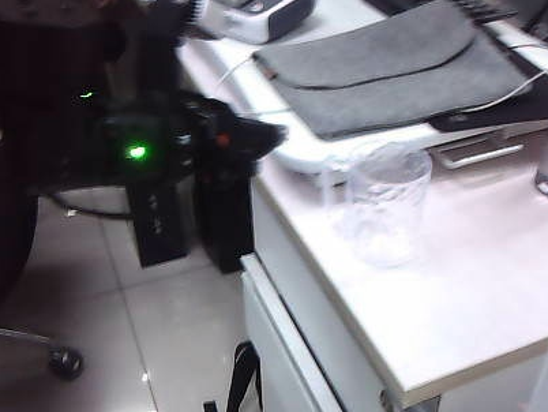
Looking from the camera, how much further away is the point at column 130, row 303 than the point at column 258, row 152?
1.14 m
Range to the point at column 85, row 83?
0.38 m
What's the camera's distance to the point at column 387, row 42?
0.82 m
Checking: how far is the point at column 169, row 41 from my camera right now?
0.44 m
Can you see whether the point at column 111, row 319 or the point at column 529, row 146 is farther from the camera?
the point at column 111, row 319
